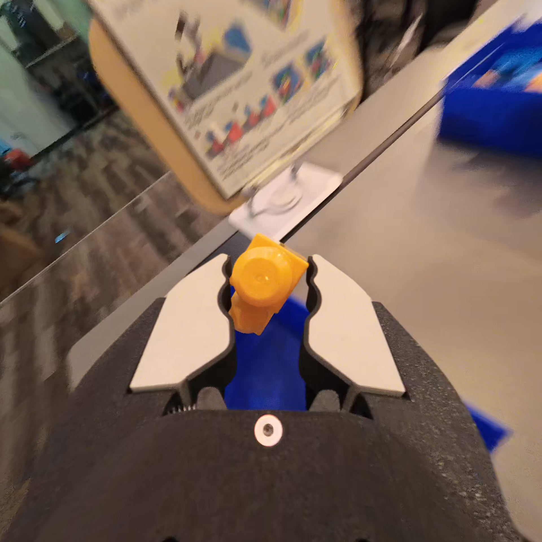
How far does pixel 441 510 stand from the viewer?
0.130 feet

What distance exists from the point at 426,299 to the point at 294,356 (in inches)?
7.82

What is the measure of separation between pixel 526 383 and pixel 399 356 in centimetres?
30.0

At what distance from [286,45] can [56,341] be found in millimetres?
2162

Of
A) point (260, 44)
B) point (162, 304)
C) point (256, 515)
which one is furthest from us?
point (260, 44)

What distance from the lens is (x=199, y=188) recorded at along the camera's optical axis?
31.6 cm

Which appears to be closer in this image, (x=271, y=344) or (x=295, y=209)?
(x=271, y=344)

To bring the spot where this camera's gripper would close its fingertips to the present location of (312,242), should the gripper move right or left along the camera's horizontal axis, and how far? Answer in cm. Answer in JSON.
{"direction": "right", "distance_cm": 7.8}

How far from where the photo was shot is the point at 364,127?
1.865 feet

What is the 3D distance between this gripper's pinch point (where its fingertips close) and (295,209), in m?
0.365

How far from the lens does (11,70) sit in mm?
4020

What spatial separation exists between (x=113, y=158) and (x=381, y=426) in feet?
14.502

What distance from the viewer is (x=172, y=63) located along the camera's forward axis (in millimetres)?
259

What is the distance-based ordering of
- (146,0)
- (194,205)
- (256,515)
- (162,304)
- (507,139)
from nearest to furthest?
1. (256,515)
2. (162,304)
3. (146,0)
4. (507,139)
5. (194,205)

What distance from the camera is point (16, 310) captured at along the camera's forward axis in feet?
6.578

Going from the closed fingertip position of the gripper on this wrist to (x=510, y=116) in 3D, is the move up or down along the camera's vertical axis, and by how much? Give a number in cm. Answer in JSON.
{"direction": "up", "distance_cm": 23.5}

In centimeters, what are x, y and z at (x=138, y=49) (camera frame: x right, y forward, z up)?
(-14.2, 24.4, 23.7)

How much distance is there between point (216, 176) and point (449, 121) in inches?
17.79

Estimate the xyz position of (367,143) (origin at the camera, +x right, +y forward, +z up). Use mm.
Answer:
(225, 531, 298)

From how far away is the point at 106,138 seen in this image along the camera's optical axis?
410.9cm

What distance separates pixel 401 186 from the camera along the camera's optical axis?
43.2cm

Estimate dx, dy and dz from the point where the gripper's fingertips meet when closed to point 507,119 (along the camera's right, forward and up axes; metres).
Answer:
(0.379, 0.219, 0.235)

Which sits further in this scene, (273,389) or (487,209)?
(487,209)

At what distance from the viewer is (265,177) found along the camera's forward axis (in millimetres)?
336

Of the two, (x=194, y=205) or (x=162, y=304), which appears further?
(x=194, y=205)

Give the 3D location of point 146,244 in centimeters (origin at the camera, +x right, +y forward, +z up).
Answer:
(-102.9, 188.6, 21.7)

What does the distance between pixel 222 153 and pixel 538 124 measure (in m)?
0.472
